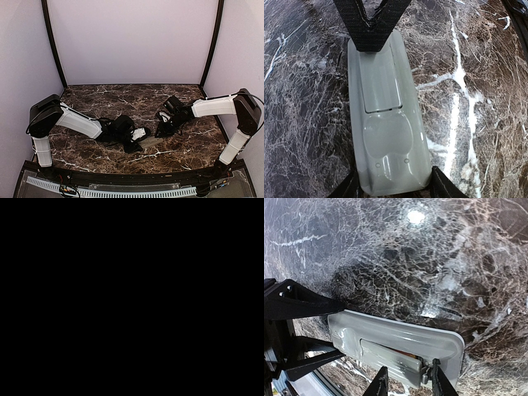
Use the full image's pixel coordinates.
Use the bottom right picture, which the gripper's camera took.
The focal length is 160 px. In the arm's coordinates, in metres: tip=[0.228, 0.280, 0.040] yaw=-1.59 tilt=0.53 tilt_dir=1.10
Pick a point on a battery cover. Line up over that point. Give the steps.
Battery cover: pixel (390, 359)
Where the gripper would land: (412, 369)
Error right in the image ≈ -0.018 m
Error up in the image ≈ 0.002 m
Image right, in the arm's axes = (cos(yaw), sin(yaw)) = (cos(-1.59), sin(-1.59)) = (-0.019, -1.000)
Image up, in the arm's axes = (-sin(yaw), cos(yaw)) = (1.000, -0.019)
Move = error right × image right + error up × image up = -0.018 × (-0.019, -1.000) + 0.002 × (1.000, -0.019) = (0.002, 0.018) m
Target = tip + move = (0.228, 0.280) + (0.002, 0.018) = (0.230, 0.298) m
Length of the move = √(0.002² + 0.018²) = 0.018 m
Lined up already (within 0.02 m)? 0.018 < 0.02, so yes
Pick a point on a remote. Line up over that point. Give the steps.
Remote: pixel (404, 336)
Where the gripper would land: (412, 369)
Error right in the image ≈ -0.010 m
Error up in the image ≈ 0.019 m
Image right, in the arm's axes = (cos(yaw), sin(yaw)) = (cos(-1.59), sin(-1.59)) = (-0.019, -1.000)
Image up, in the arm's axes = (-sin(yaw), cos(yaw)) = (1.000, -0.019)
Move = error right × image right + error up × image up = -0.010 × (-0.019, -1.000) + 0.019 × (1.000, -0.019) = (0.019, 0.010) m
Target = tip + move = (0.228, 0.280) + (0.019, 0.010) = (0.247, 0.290) m
Length of the move = √(0.019² + 0.010²) = 0.021 m
Lined up already (within 0.02 m)? 0.021 ≥ 0.02, so no
